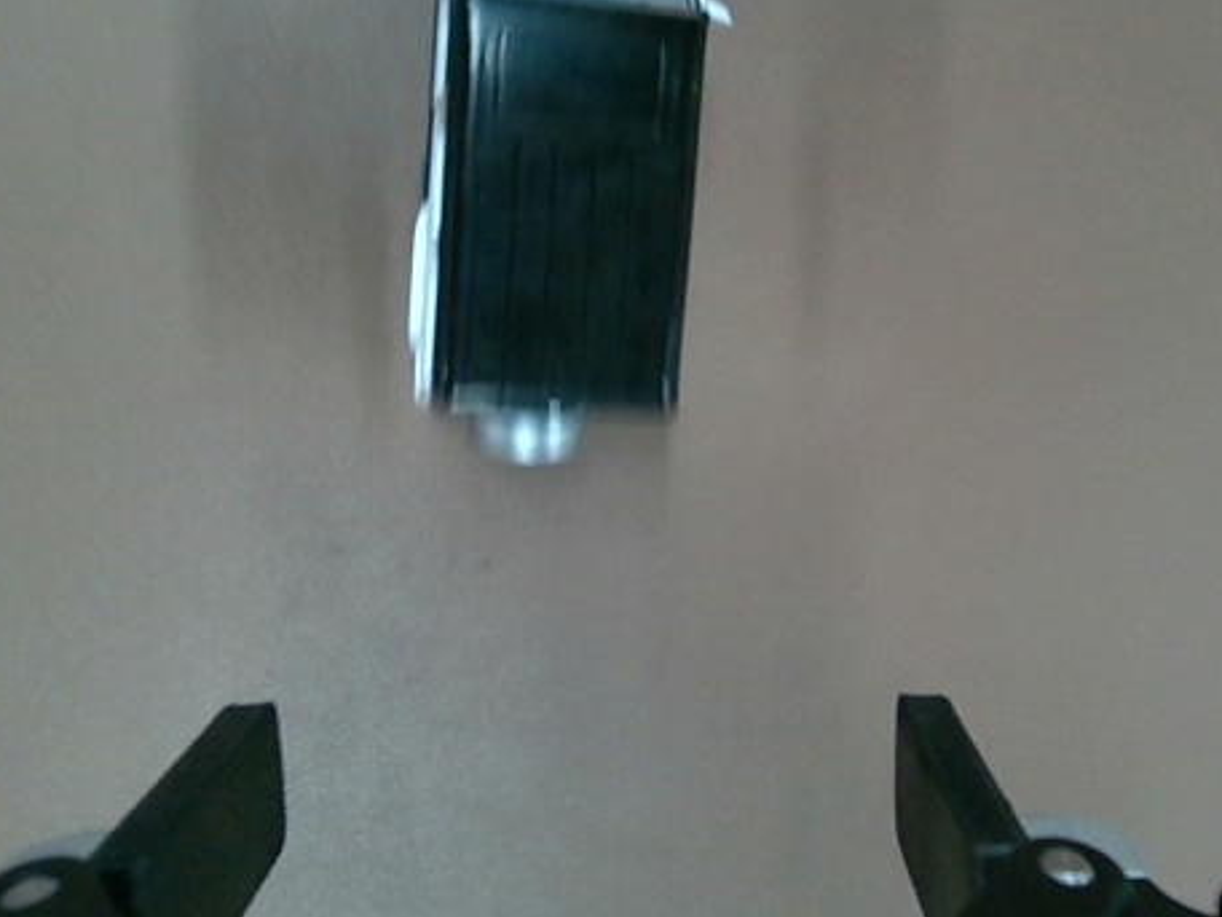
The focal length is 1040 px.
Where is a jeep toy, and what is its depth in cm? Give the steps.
Position in the image: (566, 223)
Opposite edges: (430, 101), (700, 101)
Size in the image = 700 - 430 = 270 px
Physical size ~ 4.4 cm
Depth = focal length * physical size / size in the image = 1040 * 4.4 / 270 = 16.9 cm
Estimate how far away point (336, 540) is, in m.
0.221
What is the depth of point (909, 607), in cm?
24.8
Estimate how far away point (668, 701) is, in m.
0.240
